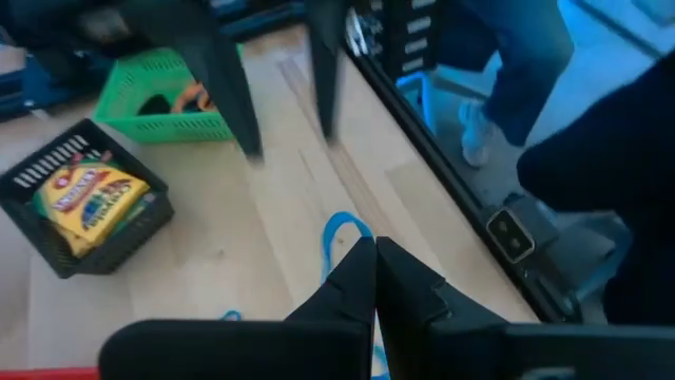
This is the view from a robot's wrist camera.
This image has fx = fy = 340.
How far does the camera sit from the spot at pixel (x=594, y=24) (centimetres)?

~171.8 cm

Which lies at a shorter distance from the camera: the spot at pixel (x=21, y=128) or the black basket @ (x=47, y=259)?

The black basket @ (x=47, y=259)

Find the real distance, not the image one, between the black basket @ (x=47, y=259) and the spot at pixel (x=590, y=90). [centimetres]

~188.8 cm

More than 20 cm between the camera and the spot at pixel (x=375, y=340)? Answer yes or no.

Yes

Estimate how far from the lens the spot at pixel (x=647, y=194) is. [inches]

~26.4 in

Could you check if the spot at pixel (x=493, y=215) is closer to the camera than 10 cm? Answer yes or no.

No

